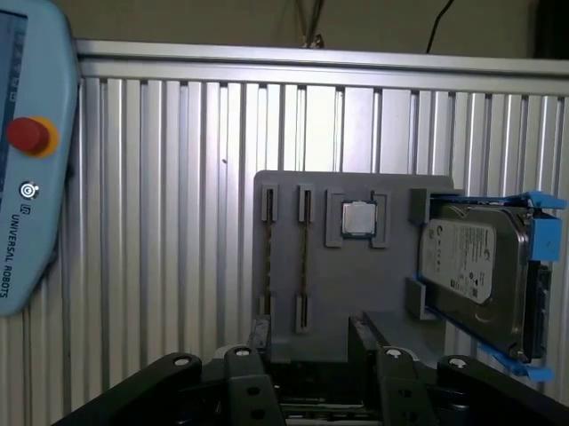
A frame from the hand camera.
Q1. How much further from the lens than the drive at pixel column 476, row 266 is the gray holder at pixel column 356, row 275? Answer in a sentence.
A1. The gap is 10.0 centimeters.

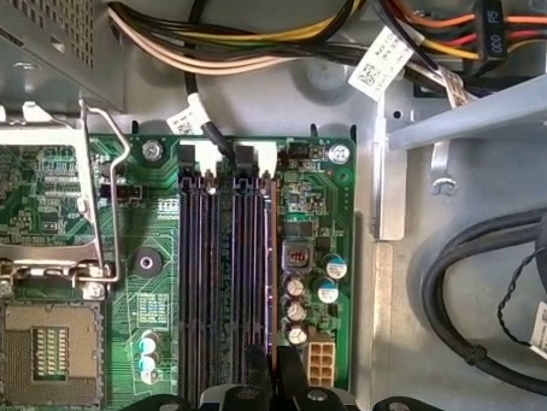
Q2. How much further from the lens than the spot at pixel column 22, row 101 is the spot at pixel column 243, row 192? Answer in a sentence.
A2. The gap is 2.4 centimeters.

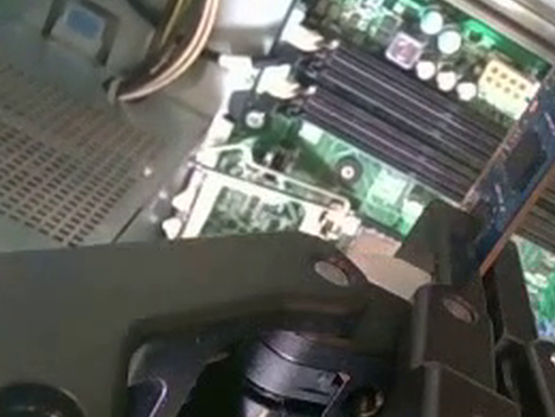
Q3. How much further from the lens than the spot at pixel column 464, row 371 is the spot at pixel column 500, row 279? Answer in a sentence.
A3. The gap is 3.6 centimeters.

